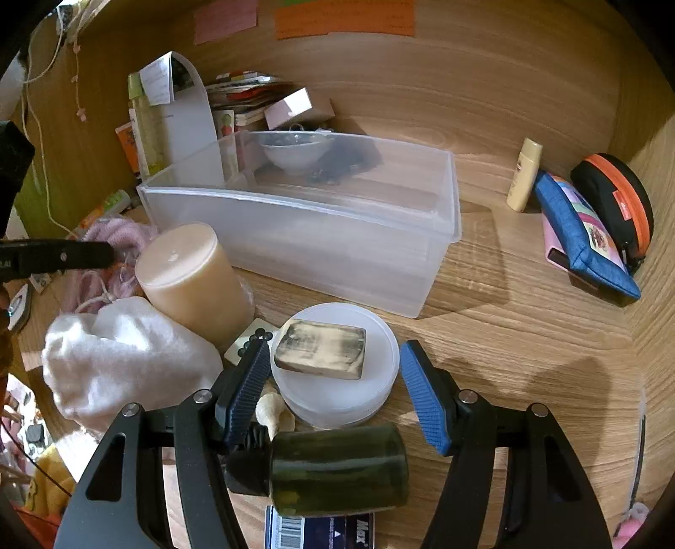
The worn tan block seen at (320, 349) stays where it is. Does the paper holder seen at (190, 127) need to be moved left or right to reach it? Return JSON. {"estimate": "right"}
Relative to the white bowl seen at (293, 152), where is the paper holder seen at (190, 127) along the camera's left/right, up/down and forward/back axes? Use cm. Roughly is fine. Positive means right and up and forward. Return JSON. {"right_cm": -15, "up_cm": 6, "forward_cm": 0}
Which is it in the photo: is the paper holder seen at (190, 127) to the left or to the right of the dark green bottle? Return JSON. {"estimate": "left"}
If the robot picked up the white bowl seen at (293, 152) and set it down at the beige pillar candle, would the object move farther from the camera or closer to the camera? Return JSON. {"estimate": "closer"}
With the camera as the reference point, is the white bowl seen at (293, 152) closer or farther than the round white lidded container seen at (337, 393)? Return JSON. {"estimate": "farther"}
